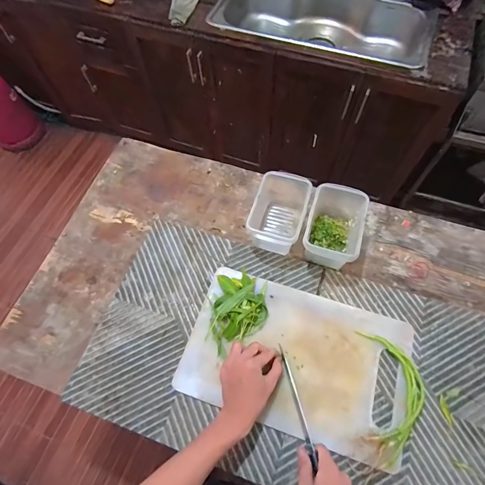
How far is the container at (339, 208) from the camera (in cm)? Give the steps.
Opposite edges: (345, 186), (325, 266)
Actual span ≈ 17.3 cm
Span in the image = √((345 − 325)² + (266 − 186)²) = 82 px
Focal length ≈ 310 px
Depth = focal length × actual span ÷ span in the image = 310 × 17.3 ÷ 82 = 65.4 cm
